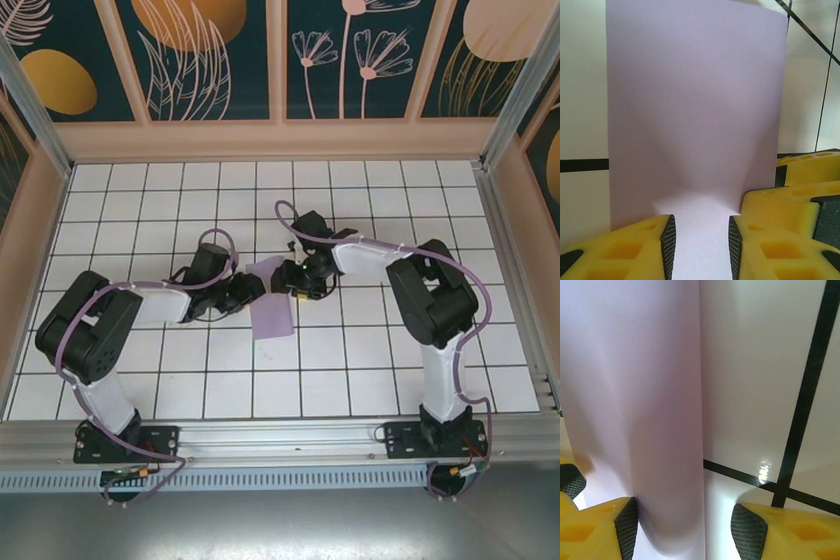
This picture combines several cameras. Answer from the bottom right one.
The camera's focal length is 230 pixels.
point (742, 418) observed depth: 0.07 metres.
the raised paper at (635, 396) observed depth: 0.08 metres.
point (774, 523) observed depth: 0.07 metres.
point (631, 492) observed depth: 0.10 metres.
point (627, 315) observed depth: 0.07 metres.
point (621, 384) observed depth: 0.08 metres.
